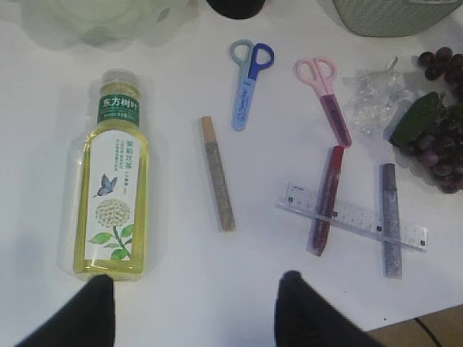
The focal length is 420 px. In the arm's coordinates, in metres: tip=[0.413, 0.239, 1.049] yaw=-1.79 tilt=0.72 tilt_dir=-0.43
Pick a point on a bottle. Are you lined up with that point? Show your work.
Bottle: at (112, 216)
Spot straight below the gripper: (133, 327)
Error right in the image: about -0.025 m
Error up in the image: about 0.087 m
Image right, in the arm's axes = (cos(yaw), sin(yaw)) = (cos(-1.79), sin(-1.79)) = (-0.217, -0.976)
Image up, in the arm's axes = (-sin(yaw), cos(yaw)) = (0.976, -0.217)
Move = error right * image right + error up * image up = -0.025 * (-0.217, -0.976) + 0.087 * (0.976, -0.217) = (0.090, 0.006) m
Target = tip + move = (0.413, 0.239) + (0.090, 0.006) = (0.503, 0.245) m
Distance to move = sqrt(0.090^2 + 0.006^2) = 0.090 m
Lined up (within 0.02 m)? 0.090 >= 0.02, so no
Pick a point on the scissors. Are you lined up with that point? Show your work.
Scissors: at (250, 68)
Spot straight below the gripper: (133, 327)
Error right in the image: about 0.122 m
Error up in the image: about 0.291 m
Image right, in the arm's axes = (cos(yaw), sin(yaw)) = (cos(-1.79), sin(-1.79)) = (-0.217, -0.976)
Image up, in the arm's axes = (-sin(yaw), cos(yaw)) = (0.976, -0.217)
Move = error right * image right + error up * image up = 0.122 * (-0.217, -0.976) + 0.291 * (0.976, -0.217) = (0.258, -0.182) m
Target = tip + move = (0.413, 0.239) + (0.258, -0.182) = (0.671, 0.057) m
Distance to move = sqrt(0.258^2 + (-0.182)^2) = 0.316 m
Lined up (within 0.02 m)? 0.316 >= 0.02, so no
